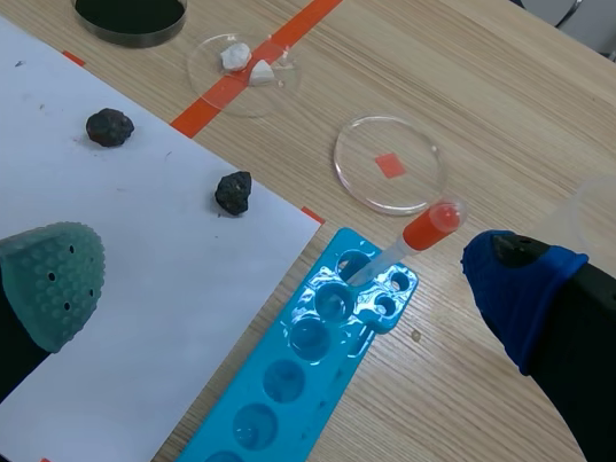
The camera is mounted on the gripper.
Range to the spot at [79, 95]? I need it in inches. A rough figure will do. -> 13 inches
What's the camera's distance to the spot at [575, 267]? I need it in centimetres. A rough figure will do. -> 8 centimetres
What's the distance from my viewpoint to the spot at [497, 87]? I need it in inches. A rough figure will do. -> 17 inches
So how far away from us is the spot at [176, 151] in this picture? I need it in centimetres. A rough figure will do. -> 32 centimetres
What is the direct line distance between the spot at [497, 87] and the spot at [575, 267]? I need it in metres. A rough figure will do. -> 0.39 metres
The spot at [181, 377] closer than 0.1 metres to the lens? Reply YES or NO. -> NO
